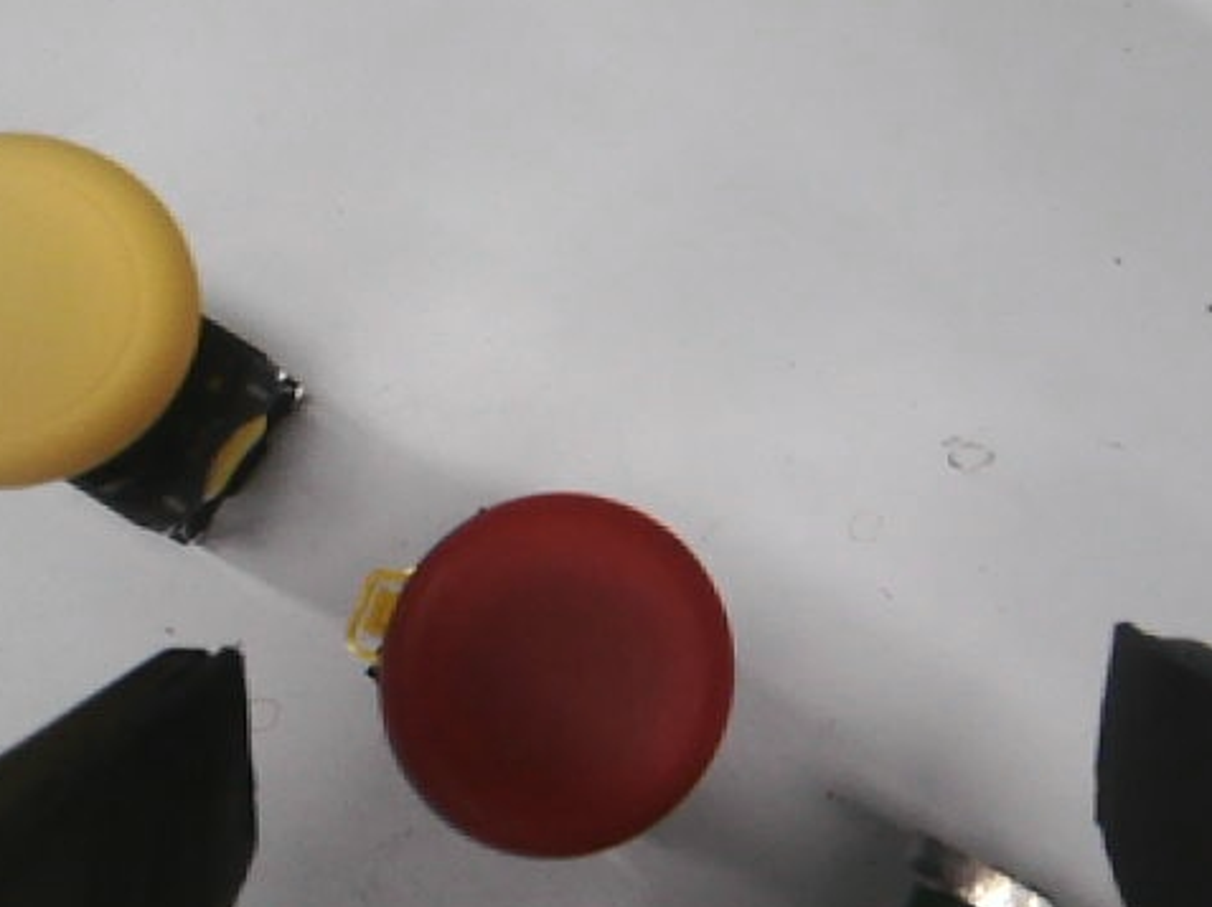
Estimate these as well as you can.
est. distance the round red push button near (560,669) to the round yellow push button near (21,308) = 6.8 cm.
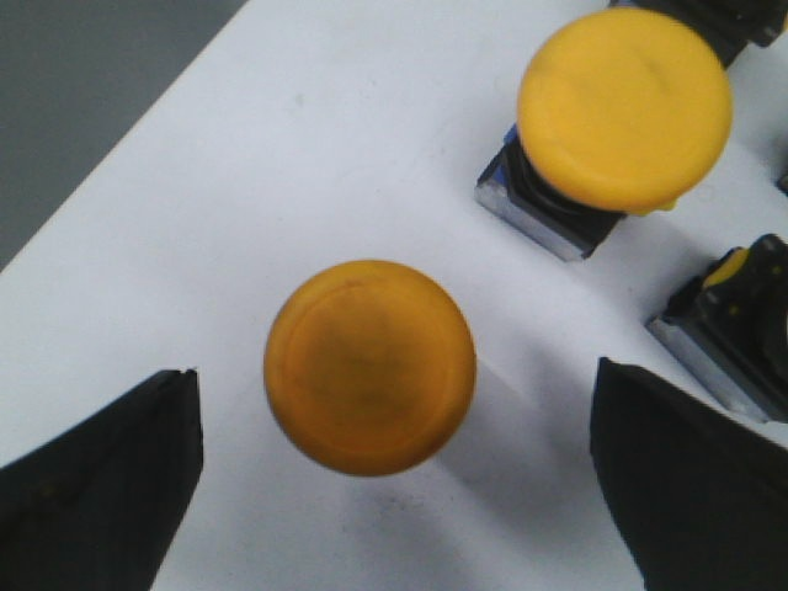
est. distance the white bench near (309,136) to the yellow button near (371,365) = 10.5 cm.
